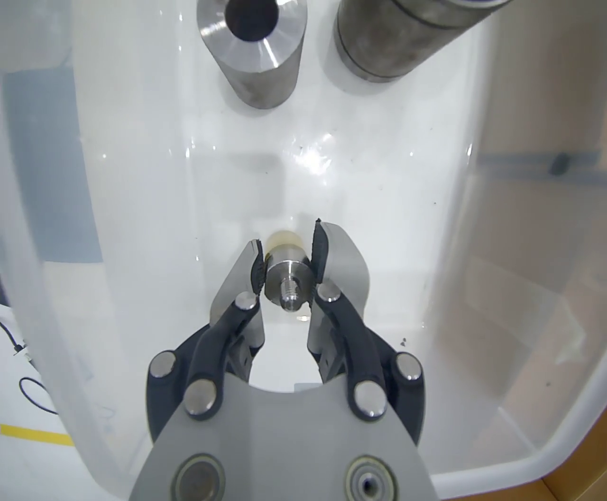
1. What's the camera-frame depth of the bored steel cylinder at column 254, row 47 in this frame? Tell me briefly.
74 millimetres.
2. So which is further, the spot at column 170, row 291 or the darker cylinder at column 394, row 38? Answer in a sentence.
The spot at column 170, row 291 is further away.
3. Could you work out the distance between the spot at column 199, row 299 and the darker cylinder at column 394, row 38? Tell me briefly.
Roughly 178 millimetres.
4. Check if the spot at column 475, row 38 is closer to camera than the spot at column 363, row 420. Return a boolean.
false
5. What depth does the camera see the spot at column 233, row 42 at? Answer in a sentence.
That's 72 millimetres.
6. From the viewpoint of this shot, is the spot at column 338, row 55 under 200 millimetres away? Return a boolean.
true
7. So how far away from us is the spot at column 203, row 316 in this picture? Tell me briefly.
Estimated at 167 millimetres.
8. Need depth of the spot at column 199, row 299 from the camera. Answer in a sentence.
It's about 162 millimetres away.
